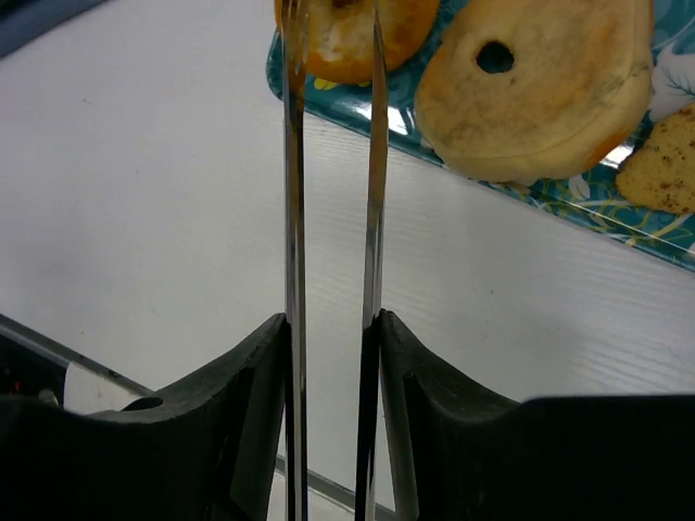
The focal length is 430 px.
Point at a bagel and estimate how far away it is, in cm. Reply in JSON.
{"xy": [566, 94], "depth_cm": 17.8}
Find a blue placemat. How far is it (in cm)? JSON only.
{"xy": [588, 200], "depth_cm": 22.8}
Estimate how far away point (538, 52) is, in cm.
19.0
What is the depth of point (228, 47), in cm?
30.7
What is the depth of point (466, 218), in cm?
25.5
